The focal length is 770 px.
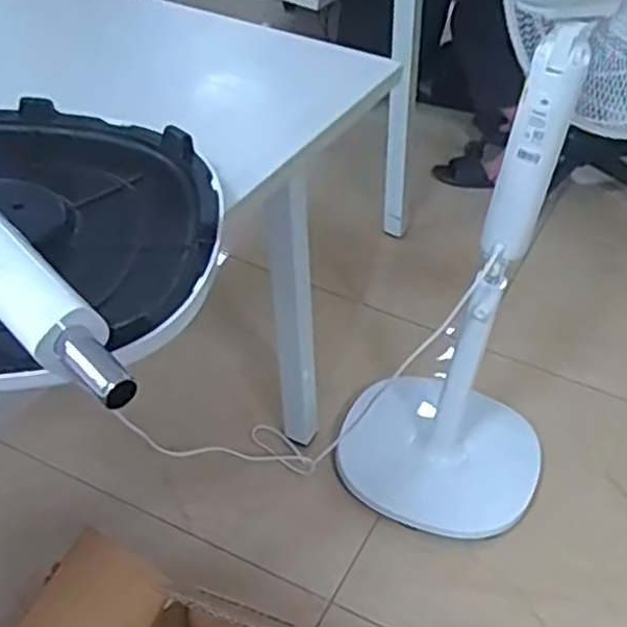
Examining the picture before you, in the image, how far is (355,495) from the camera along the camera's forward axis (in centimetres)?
139.3

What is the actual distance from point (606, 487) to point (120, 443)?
3.115 feet

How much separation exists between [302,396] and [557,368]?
2.277ft

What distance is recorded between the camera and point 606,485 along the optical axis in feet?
4.929

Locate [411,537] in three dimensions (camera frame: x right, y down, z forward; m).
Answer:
(0.180, 0.413, 1.355)

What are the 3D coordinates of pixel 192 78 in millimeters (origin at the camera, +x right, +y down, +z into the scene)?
(-196, -368, 1298)

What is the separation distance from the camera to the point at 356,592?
126.6 centimetres

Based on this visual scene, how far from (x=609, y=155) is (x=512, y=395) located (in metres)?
1.067

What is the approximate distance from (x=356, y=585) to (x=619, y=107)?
2.741ft

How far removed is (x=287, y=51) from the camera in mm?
1319

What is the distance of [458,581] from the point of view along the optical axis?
130.1 cm

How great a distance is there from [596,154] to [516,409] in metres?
1.112

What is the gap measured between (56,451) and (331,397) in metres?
1.158

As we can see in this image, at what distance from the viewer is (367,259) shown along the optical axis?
2.208 m

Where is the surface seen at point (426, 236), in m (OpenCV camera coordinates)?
(0.339, -0.215, 2.369)

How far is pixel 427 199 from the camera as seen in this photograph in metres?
2.320

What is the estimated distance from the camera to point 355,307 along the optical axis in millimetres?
2267

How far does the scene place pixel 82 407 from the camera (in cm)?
130.5
